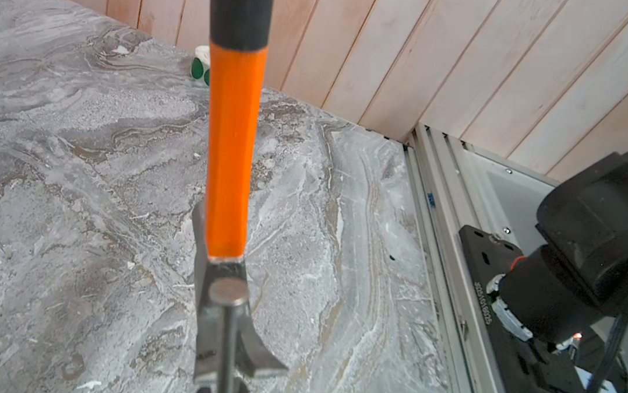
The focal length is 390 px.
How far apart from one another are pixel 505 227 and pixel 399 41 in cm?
26.1

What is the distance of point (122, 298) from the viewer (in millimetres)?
240

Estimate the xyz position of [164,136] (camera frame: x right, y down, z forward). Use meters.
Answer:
(-0.150, -0.056, 0.366)

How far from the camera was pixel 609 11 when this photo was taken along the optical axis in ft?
1.847

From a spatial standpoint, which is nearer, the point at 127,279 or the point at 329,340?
the point at 127,279

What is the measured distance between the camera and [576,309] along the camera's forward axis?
369 millimetres

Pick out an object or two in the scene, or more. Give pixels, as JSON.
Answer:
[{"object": "hammer", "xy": [232, 135]}]

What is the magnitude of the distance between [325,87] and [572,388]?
0.421m

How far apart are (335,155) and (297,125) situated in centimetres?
6.0

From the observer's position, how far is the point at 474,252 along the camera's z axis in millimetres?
455

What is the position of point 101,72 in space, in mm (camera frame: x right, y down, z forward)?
(-237, -131, 392)

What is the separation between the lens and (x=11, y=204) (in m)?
0.241

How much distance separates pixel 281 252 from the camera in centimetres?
33.7

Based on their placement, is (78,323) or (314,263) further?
(314,263)

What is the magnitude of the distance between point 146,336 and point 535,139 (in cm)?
62.4

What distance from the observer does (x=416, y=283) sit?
39.4 cm

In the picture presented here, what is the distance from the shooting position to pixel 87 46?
411 millimetres
